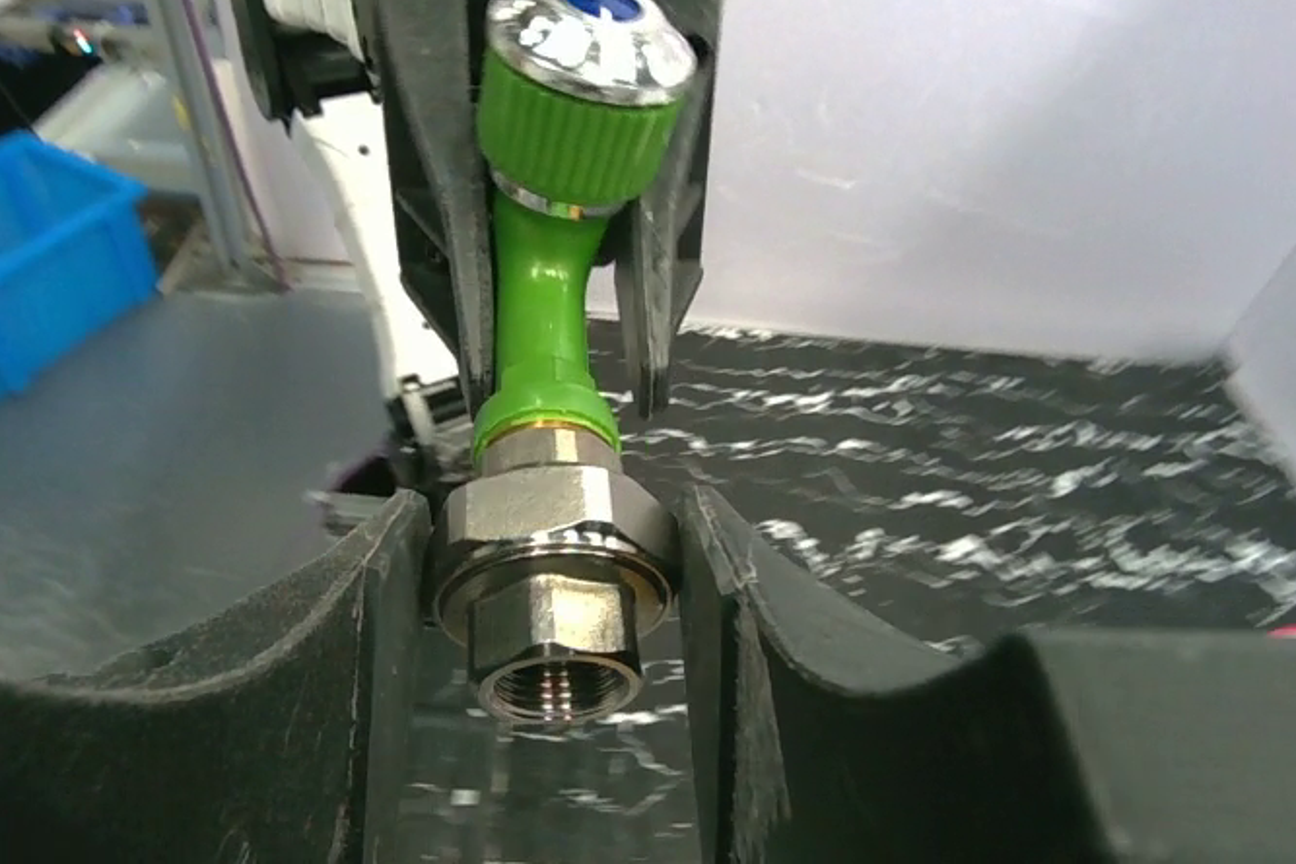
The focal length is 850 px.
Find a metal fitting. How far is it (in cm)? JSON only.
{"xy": [554, 538], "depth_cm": 12.0}
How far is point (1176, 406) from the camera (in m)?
0.821
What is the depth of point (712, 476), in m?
0.706
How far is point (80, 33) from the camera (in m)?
1.096
